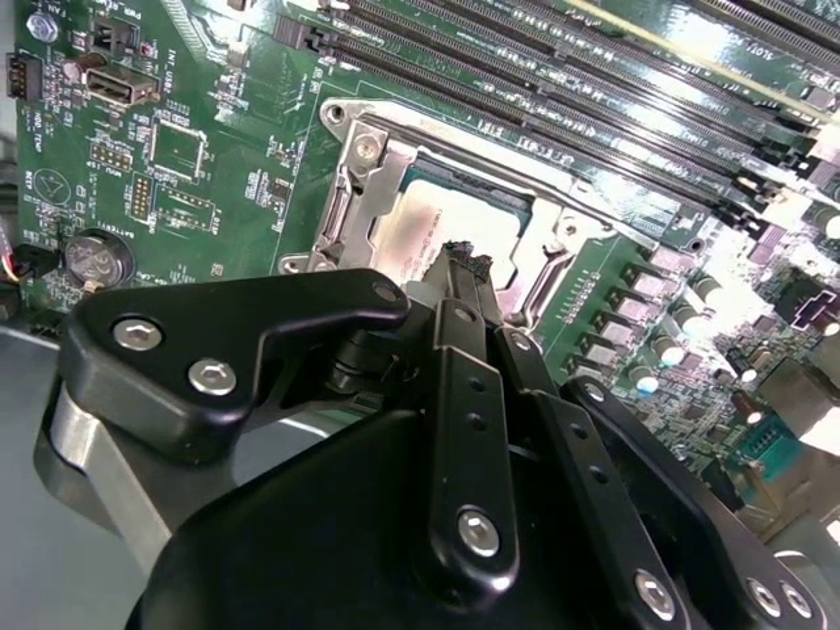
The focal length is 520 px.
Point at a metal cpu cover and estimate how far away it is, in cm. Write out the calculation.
Location: (421, 184)
Edges: (333, 185), (577, 251)
Apparent size = √((577 − 333)² + (251 − 185)²) = 253 px
True size ≈ 8.3 cm
Depth = focal length × true size ÷ apparent size = 520 × 8.3 ÷ 253 = 17.1 cm
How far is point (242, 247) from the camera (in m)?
0.183
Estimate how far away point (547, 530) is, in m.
0.080
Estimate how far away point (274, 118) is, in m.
0.160
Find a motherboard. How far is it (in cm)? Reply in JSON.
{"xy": [637, 154], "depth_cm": 15.8}
